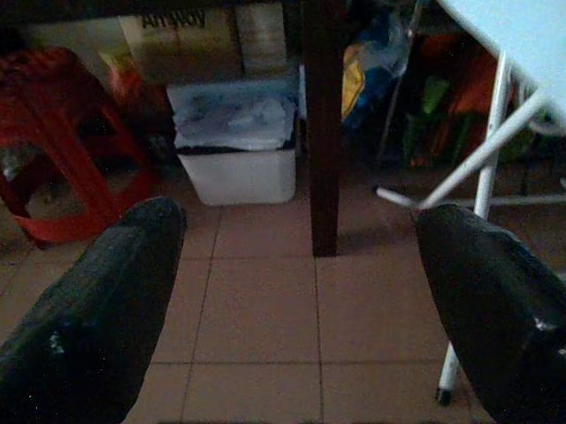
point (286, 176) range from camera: 1023 mm
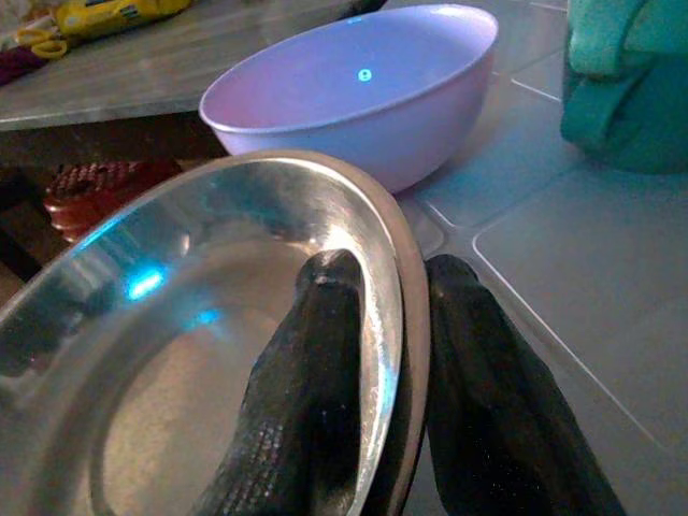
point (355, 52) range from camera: 245 mm
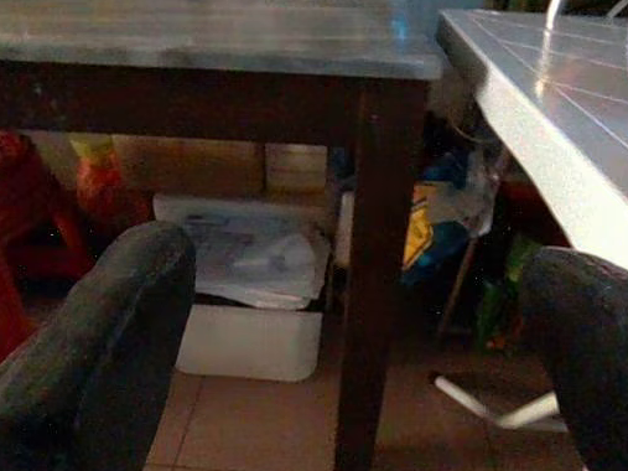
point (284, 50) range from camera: 405 mm
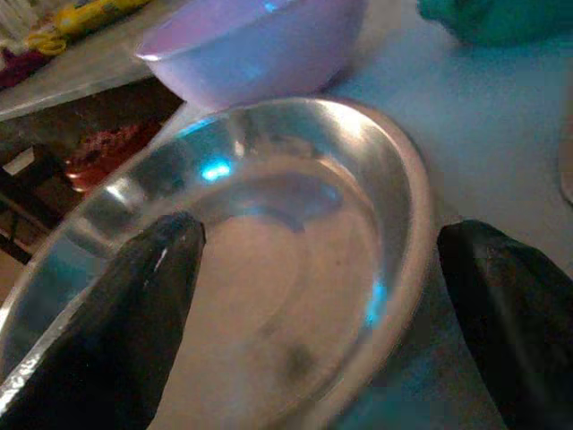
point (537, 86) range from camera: 144 mm
